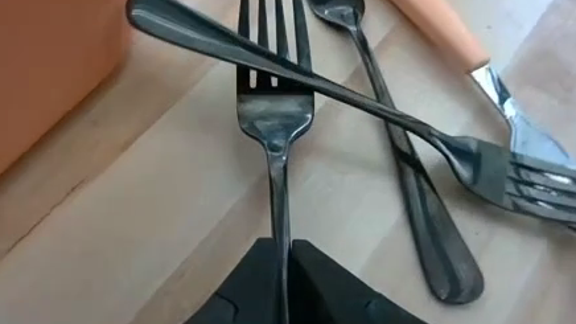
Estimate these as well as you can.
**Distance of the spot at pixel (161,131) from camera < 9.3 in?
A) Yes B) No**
A

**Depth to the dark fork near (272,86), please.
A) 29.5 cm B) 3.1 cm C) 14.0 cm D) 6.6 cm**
C

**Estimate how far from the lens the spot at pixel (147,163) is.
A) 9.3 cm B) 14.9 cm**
B

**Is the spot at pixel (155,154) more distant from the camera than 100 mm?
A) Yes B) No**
A

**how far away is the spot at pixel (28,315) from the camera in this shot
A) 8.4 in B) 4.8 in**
B

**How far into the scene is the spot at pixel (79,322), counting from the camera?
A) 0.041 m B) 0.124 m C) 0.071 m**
B

